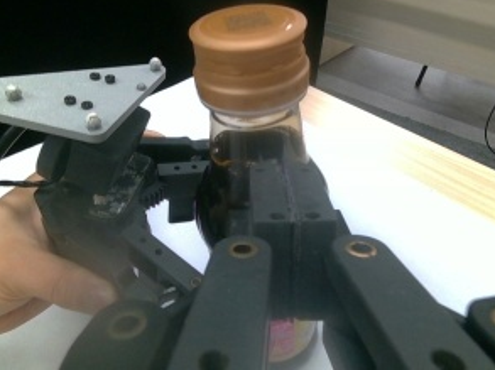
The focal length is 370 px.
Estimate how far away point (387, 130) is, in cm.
48.8
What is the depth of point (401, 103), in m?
1.636
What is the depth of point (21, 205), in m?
0.193
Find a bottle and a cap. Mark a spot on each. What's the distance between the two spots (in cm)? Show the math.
Bottle: at (254, 124), depth: about 11.3 cm
Cap: at (249, 44), depth: about 10.9 cm
Offset in the image plane: about 2.3 cm
Depth offset = 11.3 - 10.9 = 0.4 cm
Straight-line distance = sqrt(offset in the image plane^2 + depth offset^2) = sqrt(2.3^2 + 0.4^2) = 2.3 cm
